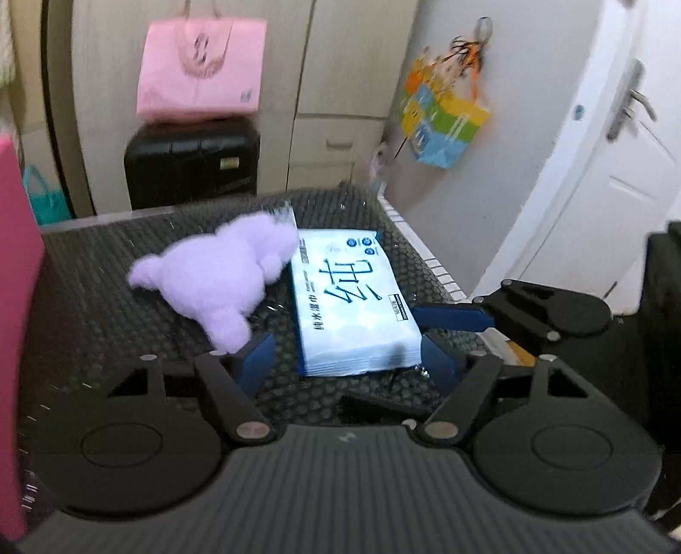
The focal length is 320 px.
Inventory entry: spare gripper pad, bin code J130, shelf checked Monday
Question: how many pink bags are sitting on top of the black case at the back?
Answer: There is one pink bag on the black case.

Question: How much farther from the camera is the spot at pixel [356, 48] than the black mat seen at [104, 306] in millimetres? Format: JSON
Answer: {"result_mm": 625}

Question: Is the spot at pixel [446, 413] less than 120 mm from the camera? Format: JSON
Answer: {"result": true}

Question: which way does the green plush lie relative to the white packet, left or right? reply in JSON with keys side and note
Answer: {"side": "left", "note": "the plush is light purple, not green"}

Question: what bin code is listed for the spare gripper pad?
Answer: Bin code J130

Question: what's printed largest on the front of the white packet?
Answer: It has a large blue Chinese character on the front.

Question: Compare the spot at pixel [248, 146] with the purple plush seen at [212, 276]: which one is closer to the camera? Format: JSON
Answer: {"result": "purple plush seen at [212, 276]"}

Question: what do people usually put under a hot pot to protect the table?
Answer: A trivet

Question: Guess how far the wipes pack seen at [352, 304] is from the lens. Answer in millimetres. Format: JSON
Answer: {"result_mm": 207}

